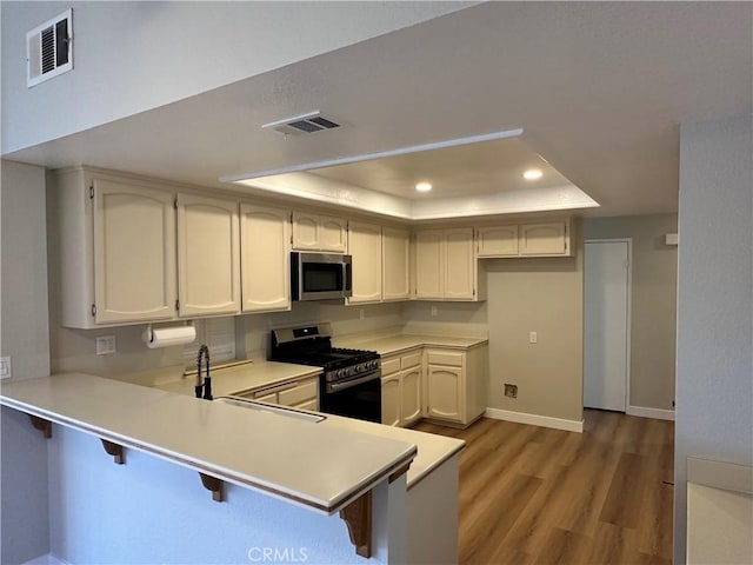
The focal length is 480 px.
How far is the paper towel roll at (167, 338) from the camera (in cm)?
285.0
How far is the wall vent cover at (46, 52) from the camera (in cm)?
203.3
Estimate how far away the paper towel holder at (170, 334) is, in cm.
280.3
